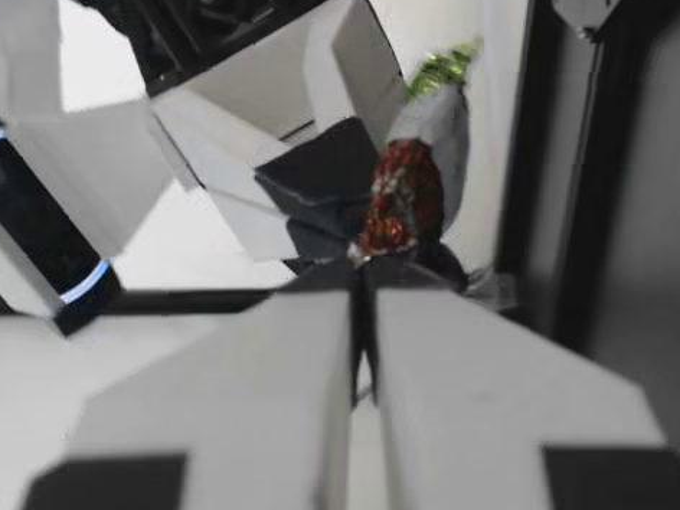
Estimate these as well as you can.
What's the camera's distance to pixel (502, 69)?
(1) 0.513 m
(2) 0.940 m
(2)
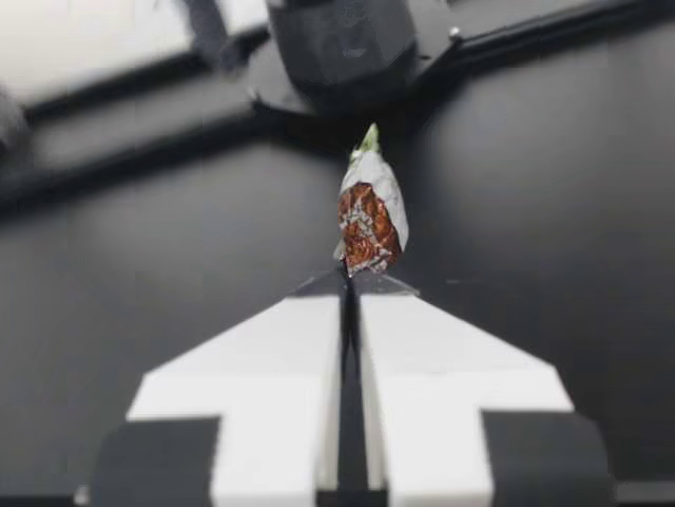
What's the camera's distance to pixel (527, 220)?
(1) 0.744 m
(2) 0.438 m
(2)
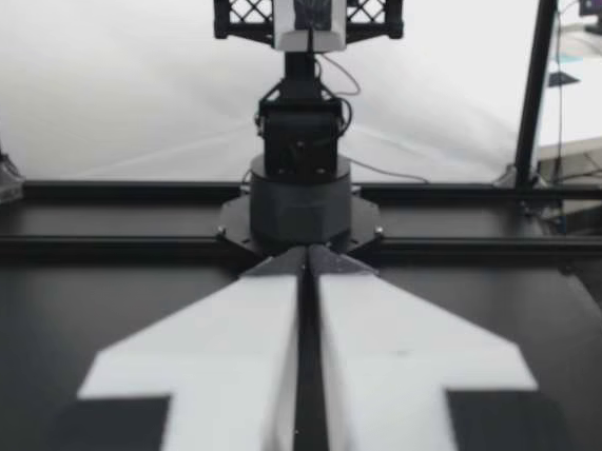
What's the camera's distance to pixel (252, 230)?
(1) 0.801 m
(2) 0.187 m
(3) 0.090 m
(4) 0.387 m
(1)
